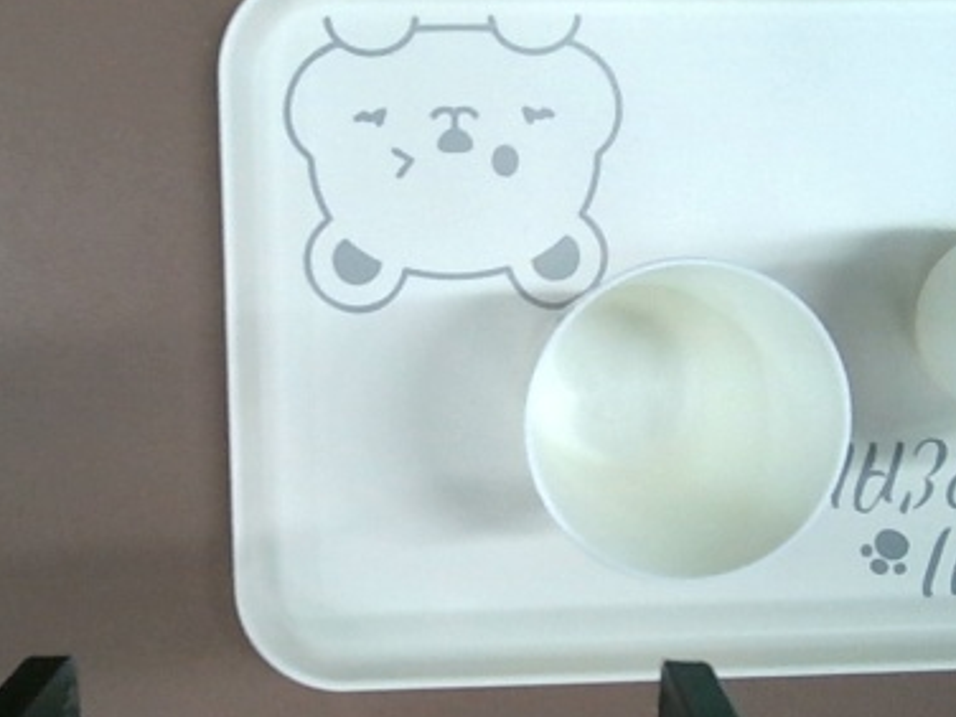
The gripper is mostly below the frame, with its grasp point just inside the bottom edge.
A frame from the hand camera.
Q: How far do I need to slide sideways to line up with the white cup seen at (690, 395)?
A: Right 0.09 m.
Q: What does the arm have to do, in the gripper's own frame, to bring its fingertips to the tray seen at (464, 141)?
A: Right 0.02 m, up 0.11 m, forward 0.15 m.
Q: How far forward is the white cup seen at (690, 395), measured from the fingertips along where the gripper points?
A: About 0.15 m.
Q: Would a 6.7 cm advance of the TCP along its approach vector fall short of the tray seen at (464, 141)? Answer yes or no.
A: Yes.
